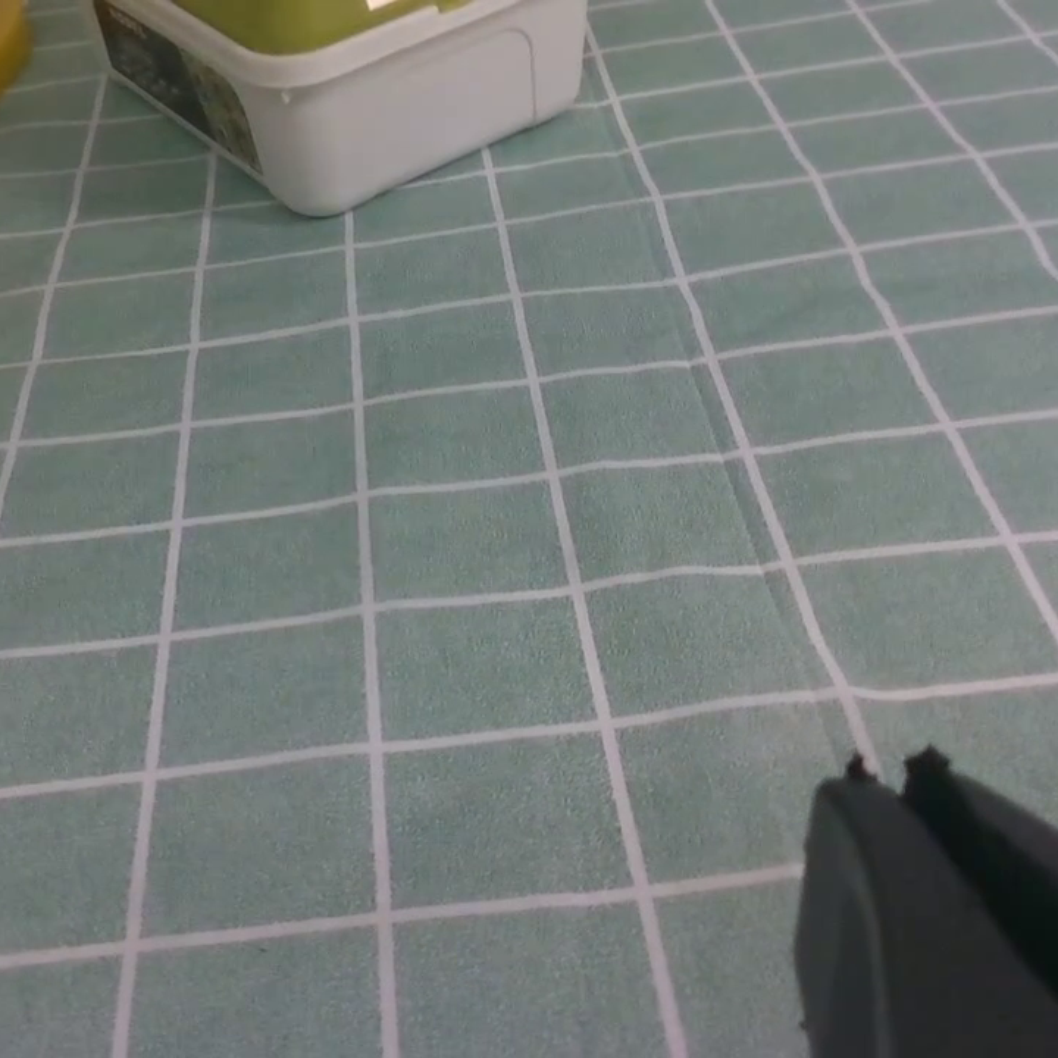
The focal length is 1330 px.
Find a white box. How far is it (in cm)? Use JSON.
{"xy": [335, 119], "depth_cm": 41.5}
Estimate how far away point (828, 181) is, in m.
0.417
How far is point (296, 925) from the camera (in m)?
0.253
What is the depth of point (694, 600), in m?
0.298
